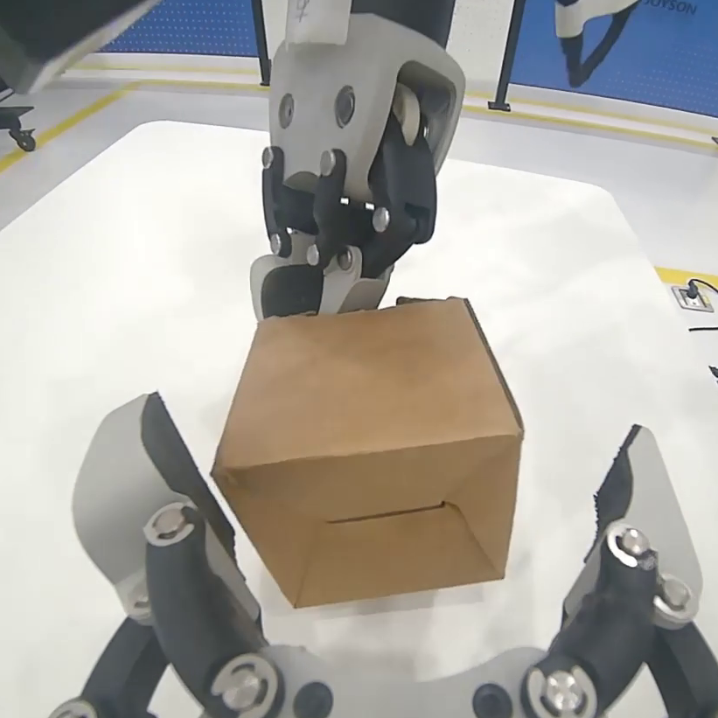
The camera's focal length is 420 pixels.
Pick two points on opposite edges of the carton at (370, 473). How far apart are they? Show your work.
Actual size ≈ 10.8 cm
Edge pixels: (351, 313), (385, 597)
Size in pixels = √((385 − 351)² + (597 − 313)²) = 286 px
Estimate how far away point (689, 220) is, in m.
1.83
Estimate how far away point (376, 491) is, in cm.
12.3
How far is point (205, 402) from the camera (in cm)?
25.0
